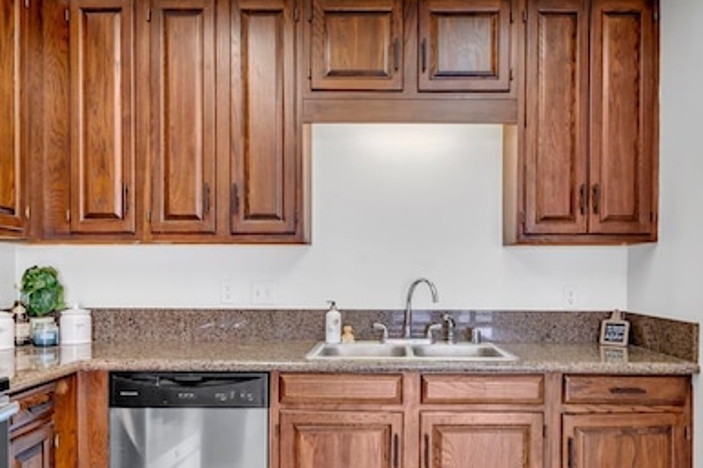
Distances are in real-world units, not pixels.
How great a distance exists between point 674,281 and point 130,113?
2.32 m

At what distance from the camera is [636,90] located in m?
2.76

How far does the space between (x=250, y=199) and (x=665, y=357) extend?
180 cm

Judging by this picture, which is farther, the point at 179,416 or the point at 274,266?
the point at 274,266

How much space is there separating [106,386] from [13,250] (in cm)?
103

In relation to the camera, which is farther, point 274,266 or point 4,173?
point 274,266

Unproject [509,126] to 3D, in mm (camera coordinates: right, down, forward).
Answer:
(693, -467, 2916)

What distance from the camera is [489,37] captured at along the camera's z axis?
280 cm

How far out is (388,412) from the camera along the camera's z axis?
8.07 ft

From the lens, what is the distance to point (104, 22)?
2890 millimetres

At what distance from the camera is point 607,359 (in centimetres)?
249

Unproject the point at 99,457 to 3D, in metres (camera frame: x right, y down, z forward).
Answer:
(-0.95, 0.85, 2.52)

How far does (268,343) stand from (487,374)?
106cm

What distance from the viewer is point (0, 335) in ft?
8.97

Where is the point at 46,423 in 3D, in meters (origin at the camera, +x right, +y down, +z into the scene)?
(-1.08, 0.67, 2.37)

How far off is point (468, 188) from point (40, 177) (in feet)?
6.06

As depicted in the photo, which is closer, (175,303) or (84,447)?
(84,447)

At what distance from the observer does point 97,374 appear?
2.55m

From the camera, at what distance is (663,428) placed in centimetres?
240

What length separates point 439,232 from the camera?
3097 mm

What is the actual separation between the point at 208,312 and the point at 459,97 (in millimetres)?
1492
